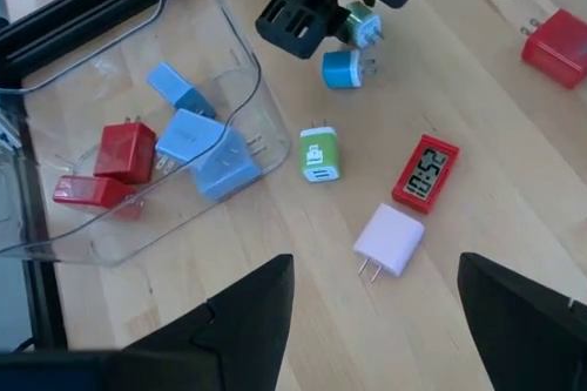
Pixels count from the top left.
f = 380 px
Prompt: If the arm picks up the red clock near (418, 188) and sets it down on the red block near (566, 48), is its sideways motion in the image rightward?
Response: yes

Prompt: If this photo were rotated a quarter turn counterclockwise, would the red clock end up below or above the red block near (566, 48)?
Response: below

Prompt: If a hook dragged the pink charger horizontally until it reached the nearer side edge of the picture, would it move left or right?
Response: right

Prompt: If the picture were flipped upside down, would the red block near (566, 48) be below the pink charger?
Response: yes

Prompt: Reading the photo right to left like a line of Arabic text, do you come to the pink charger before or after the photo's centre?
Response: before

